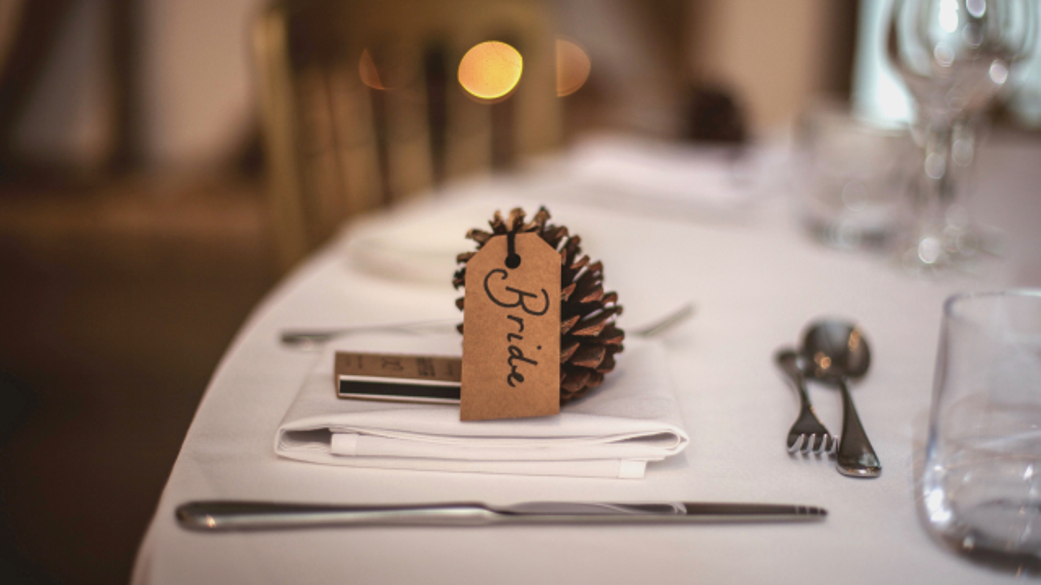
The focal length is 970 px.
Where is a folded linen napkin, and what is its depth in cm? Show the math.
Pixel: (490, 446)
Edge pixels: (282, 423), (682, 423)
Span in the image = 682 − 282 = 400 px
Physical span ≈ 15.4 cm
Depth = focal length × physical span / span in the image = 970 × 15.4 / 400 = 37.3 cm
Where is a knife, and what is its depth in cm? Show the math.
Pixel: (479, 515)
Edge pixels: (176, 515), (825, 511)
Span in the image = √((825 − 176)² + (515 − 511)²) = 649 px
Physical span ≈ 22.9 cm
Depth = focal length × physical span / span in the image = 970 × 22.9 / 649 = 34.2 cm
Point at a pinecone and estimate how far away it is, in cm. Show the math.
Pixel: (576, 303)
Edge pixels: (511, 212), (609, 371)
Span in the image = √((609 − 511)² + (371 − 212)²) = 187 px
Physical span ≈ 7.5 cm
Depth = focal length × physical span / span in the image = 970 × 7.5 / 187 = 38.9 cm
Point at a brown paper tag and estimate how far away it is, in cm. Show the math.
Pixel: (511, 332)
Edge pixels: (505, 416), (518, 234)
Span in the image = √((518 − 505)² + (416 − 234)²) = 182 px
Physical span ≈ 7.1 cm
Depth = focal length × physical span / span in the image = 970 × 7.1 / 182 = 37.8 cm
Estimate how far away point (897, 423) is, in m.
0.416
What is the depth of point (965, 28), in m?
0.588
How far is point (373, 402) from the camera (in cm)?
39.1
